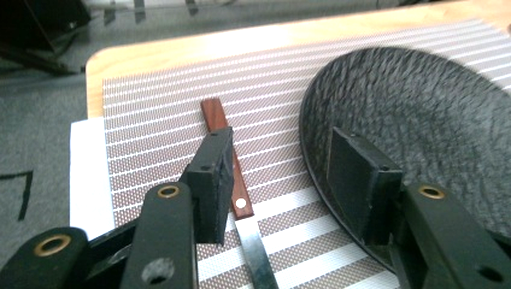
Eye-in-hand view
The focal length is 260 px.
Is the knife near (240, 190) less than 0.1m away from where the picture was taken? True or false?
False.

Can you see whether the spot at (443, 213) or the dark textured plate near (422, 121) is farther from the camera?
dark textured plate near (422, 121)

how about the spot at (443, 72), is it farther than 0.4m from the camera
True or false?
False.

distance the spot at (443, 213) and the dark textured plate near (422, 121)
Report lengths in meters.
0.192

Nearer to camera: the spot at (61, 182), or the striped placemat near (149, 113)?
striped placemat near (149, 113)

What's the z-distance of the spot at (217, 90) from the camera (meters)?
0.229

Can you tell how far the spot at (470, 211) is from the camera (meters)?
0.187

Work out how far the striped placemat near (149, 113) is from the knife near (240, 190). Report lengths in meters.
0.100

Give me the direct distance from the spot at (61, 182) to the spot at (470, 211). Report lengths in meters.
0.999

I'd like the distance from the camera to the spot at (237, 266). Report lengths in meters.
0.163

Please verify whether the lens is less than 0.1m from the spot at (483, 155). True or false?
False.

